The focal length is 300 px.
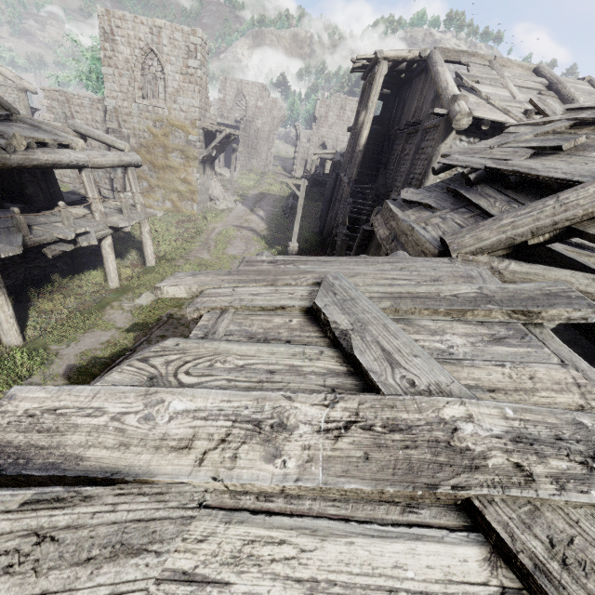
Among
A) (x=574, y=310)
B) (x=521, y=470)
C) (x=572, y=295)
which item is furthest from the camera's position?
(x=572, y=295)

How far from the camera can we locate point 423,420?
139cm

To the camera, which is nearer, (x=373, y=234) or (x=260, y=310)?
(x=260, y=310)

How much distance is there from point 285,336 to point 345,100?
46.7 meters

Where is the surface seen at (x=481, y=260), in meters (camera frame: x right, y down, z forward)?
(2.34, -0.47, 3.80)

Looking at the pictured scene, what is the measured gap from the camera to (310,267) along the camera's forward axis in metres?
3.52

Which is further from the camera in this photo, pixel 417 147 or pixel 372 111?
pixel 372 111

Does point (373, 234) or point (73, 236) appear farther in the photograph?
point (73, 236)

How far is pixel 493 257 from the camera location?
12.7 ft

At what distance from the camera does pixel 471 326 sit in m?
2.32

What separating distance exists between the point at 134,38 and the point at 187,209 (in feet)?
33.9

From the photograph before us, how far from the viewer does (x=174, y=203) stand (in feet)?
74.0

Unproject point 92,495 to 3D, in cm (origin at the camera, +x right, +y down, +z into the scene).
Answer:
(-74, 72, 108)

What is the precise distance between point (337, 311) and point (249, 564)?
159 centimetres

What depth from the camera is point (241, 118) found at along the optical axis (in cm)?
3669

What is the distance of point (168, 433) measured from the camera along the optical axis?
1.40 meters

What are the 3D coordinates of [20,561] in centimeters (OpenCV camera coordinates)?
(-84, 80, 90)

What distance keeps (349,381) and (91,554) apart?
1299 mm

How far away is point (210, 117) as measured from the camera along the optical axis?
23.2m

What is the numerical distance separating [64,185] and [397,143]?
24.3m

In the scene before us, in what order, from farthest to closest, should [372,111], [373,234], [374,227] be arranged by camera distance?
[372,111] > [373,234] > [374,227]

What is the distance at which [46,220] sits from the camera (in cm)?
1014

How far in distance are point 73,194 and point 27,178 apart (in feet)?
11.3
